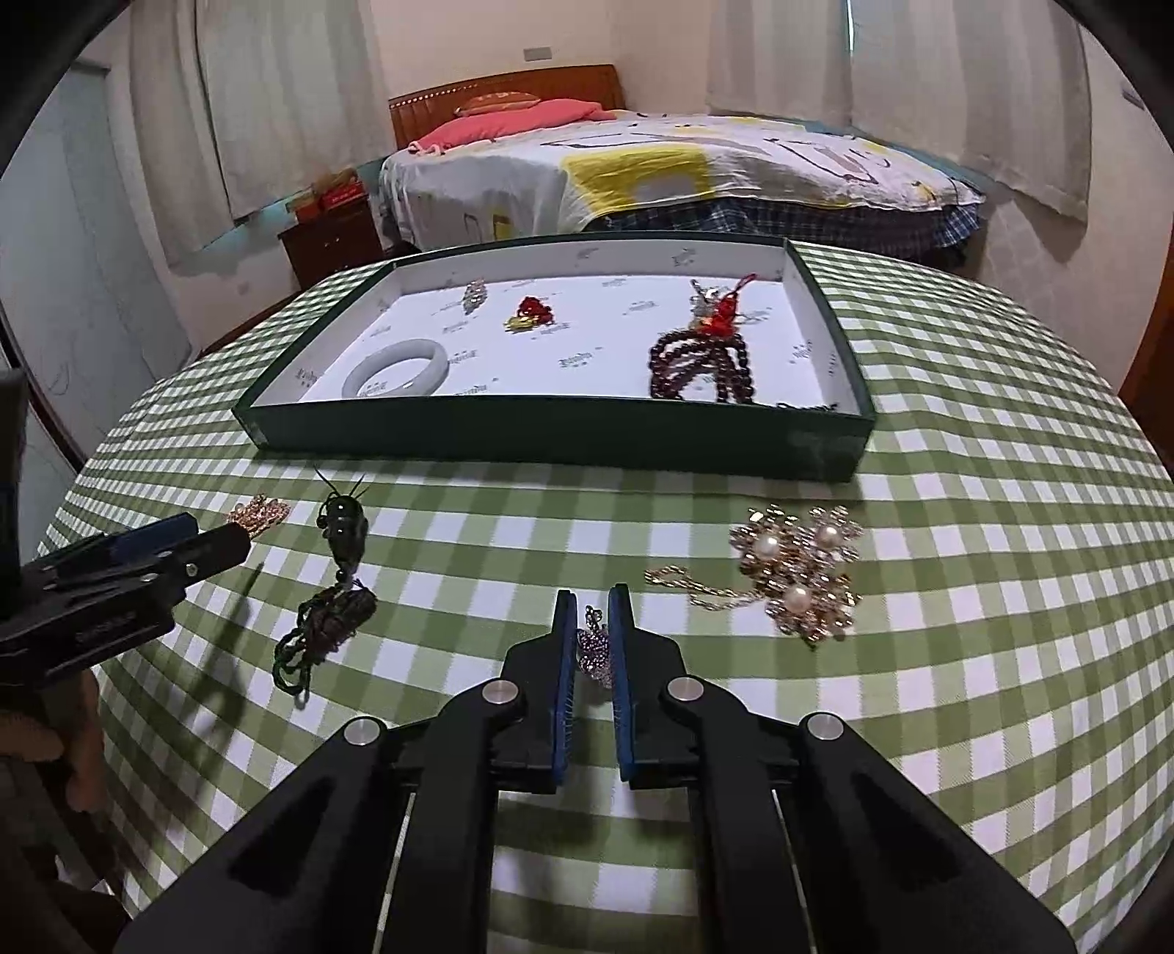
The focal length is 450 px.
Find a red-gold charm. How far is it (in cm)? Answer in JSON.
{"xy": [530, 312], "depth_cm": 26.9}
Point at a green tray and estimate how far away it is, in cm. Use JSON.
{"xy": [558, 441], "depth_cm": 17.5}
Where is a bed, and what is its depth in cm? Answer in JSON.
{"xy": [661, 169], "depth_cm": 47.4}
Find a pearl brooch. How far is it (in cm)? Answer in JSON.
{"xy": [800, 580], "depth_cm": 12.8}
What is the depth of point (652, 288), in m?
0.290
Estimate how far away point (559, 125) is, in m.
1.552
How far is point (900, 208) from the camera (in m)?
0.689
